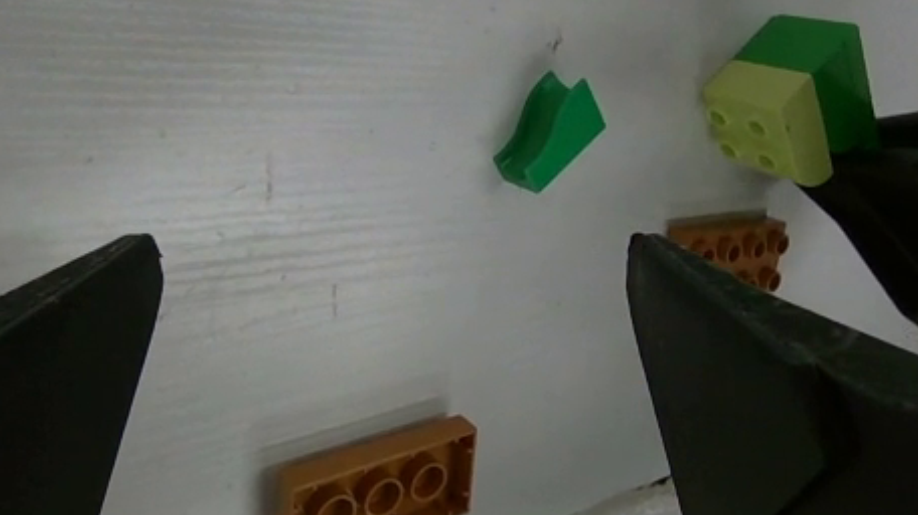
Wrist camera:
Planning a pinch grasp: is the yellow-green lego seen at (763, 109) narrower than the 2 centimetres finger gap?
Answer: No.
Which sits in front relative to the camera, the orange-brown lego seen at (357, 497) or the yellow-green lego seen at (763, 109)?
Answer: The orange-brown lego.
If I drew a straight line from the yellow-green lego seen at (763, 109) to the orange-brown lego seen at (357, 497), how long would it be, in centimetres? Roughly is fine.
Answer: ~18 centimetres.
